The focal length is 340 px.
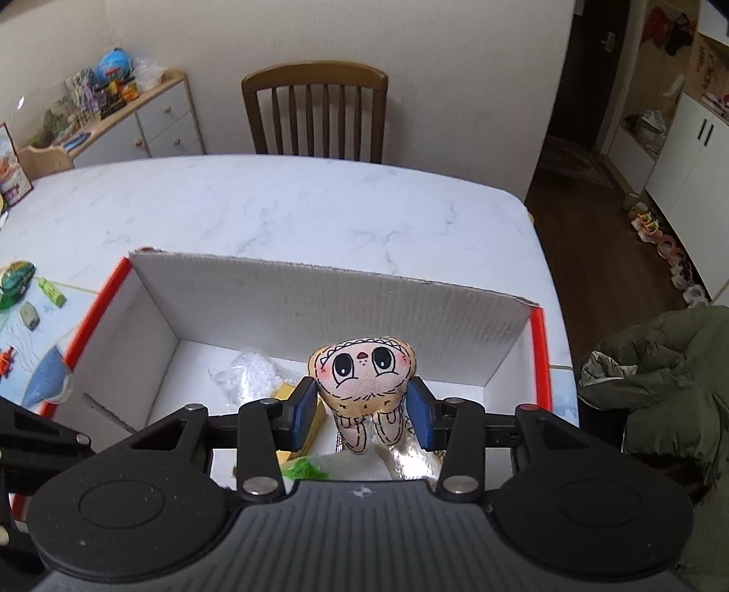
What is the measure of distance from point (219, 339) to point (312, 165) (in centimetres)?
30.5

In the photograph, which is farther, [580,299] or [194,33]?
[580,299]

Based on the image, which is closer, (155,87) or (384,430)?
(384,430)

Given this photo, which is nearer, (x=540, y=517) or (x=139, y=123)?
(x=540, y=517)

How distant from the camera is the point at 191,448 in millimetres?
65

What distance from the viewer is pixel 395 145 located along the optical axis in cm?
108.8

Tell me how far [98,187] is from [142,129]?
48.9 centimetres

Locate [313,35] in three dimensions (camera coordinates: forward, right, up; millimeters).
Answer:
(805, -147, 829)

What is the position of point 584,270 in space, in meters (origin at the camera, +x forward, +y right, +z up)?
(1.367, 1.062, 0.162)

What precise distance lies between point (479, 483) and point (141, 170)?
67.4 centimetres

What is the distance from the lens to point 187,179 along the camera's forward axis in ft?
1.51

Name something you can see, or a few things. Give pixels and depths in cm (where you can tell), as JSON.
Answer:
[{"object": "green jacket", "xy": [660, 378]}, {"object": "blue cone", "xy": [46, 378]}, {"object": "wooden chair", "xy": [317, 74], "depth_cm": 82.3}, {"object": "white cardboard box", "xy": [319, 292], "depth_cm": 20.3}, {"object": "small plush doll", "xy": [362, 378], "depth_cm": 14.2}]

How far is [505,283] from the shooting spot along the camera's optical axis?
32.8 centimetres

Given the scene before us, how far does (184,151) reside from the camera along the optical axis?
105.4 cm

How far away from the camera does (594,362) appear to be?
592mm

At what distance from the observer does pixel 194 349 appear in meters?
0.28

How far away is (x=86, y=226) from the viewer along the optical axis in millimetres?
407

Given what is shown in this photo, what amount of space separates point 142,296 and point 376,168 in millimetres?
353
